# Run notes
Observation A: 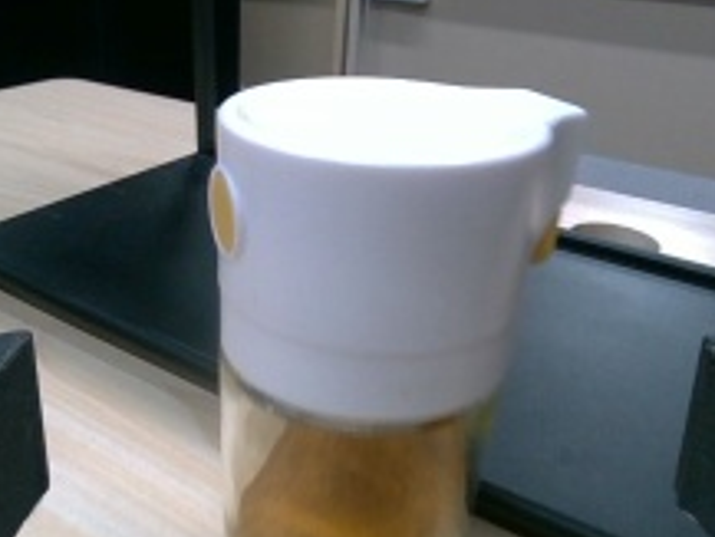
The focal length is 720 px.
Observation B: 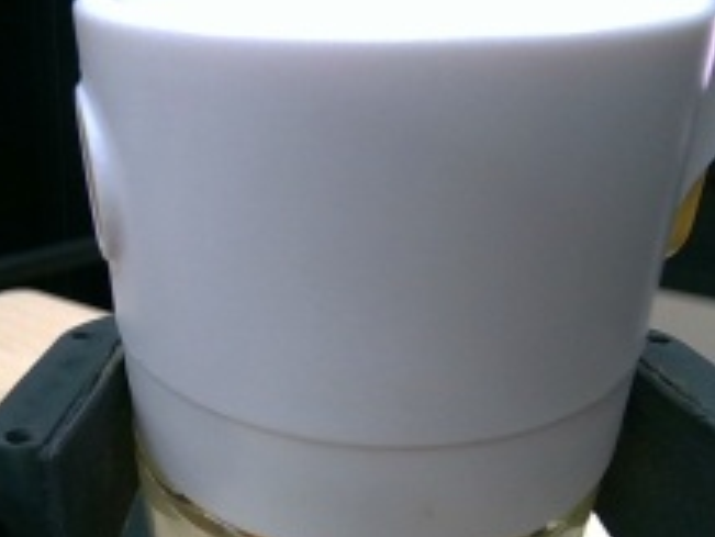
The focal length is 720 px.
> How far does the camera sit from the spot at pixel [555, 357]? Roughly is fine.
3 inches
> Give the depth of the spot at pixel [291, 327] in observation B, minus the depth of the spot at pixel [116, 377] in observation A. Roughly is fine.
-9 inches
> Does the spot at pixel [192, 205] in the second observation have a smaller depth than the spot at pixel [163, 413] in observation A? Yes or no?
yes
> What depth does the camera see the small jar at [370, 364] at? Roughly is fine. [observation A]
6 inches
